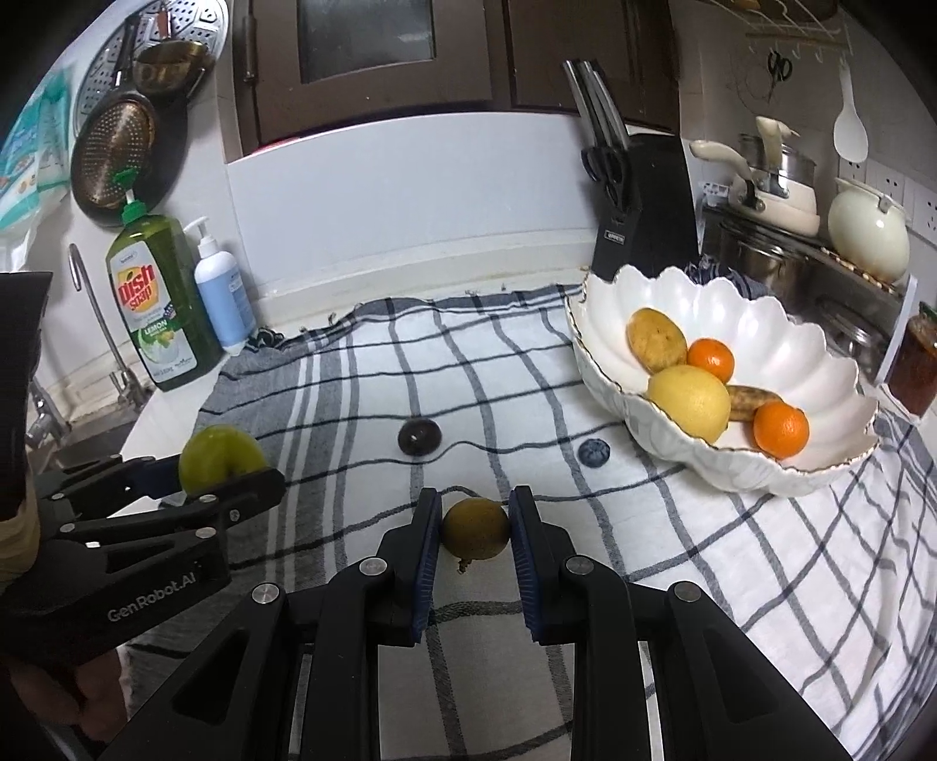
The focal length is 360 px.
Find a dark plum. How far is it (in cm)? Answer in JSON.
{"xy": [419, 436], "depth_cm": 23.9}
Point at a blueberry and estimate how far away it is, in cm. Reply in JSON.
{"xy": [595, 452], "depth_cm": 22.4}
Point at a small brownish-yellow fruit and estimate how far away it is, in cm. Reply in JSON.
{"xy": [476, 530], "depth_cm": 10.8}
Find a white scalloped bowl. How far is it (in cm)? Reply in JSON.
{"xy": [673, 436], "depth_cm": 16.5}
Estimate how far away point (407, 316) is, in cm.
41.7
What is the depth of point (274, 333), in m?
0.408
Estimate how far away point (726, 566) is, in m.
0.157
